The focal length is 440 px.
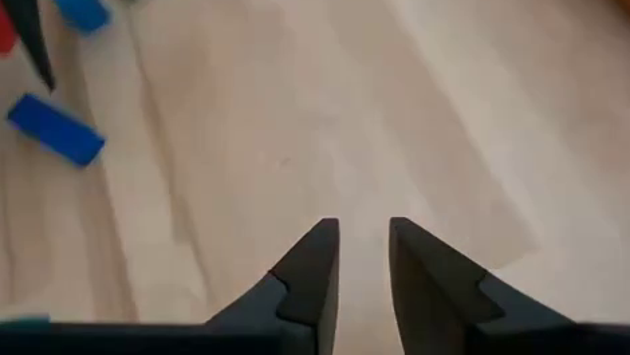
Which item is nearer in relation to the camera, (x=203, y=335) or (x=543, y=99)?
(x=203, y=335)

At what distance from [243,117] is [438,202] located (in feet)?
0.473

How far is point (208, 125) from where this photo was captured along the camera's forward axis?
0.306 metres

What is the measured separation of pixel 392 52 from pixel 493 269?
16.1 cm

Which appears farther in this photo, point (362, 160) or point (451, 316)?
point (362, 160)

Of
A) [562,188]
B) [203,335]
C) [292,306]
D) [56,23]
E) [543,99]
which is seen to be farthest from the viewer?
[56,23]

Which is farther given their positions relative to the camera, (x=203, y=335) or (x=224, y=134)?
(x=224, y=134)

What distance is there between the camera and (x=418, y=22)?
31.4cm

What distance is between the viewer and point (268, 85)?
311mm

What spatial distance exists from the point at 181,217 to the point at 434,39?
0.215m

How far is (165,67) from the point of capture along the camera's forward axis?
0.328 m

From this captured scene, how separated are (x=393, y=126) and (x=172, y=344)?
0.265m

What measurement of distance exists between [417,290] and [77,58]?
1.155ft

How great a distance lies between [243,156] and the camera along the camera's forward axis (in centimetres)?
29.5

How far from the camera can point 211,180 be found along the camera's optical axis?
0.956 ft

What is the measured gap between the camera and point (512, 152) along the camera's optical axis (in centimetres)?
27.3

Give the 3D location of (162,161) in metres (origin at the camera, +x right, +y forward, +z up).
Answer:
(-0.105, 0.301, 0.011)

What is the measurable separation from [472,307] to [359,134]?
0.232 m

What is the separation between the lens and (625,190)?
0.256 metres

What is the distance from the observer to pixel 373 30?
0.316m

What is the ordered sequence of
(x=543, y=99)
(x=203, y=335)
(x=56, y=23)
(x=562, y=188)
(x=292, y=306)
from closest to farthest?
(x=203, y=335)
(x=292, y=306)
(x=562, y=188)
(x=543, y=99)
(x=56, y=23)

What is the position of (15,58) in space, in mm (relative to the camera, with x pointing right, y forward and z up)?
(-242, 349, 97)

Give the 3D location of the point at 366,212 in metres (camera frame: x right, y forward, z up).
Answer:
(0.032, 0.271, -0.021)
